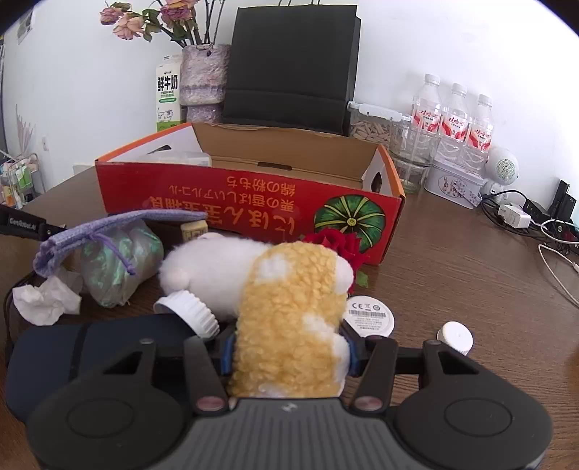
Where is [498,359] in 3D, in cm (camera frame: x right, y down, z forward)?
(17.0, 8.1, 16.1)

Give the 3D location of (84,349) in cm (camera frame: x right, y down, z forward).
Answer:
(-11.2, 4.8, 10.8)

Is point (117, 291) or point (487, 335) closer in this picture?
point (117, 291)

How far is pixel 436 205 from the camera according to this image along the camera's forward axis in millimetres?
397

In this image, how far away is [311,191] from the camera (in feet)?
0.692

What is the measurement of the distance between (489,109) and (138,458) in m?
0.667

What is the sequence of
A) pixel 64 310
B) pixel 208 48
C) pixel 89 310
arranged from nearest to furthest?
pixel 64 310 → pixel 89 310 → pixel 208 48

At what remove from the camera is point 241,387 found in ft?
0.295

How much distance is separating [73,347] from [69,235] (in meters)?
0.063

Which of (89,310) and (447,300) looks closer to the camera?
(89,310)

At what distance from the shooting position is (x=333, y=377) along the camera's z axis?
3.61 inches

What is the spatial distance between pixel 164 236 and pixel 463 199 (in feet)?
1.593

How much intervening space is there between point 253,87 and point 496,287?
539mm

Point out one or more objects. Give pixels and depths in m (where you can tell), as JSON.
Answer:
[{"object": "white disc", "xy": [369, 313], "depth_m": 0.183}, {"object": "purple cloth pouch", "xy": [90, 231], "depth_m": 0.128}, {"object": "tin", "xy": [452, 181], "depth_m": 0.410}, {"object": "box", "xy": [253, 195], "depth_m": 0.225}, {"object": "dark case", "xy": [54, 351]}]

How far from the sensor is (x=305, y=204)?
219 mm

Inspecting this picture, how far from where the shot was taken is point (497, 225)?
1.247 ft

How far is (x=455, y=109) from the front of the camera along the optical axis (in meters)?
0.407

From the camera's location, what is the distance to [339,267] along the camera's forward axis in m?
0.116
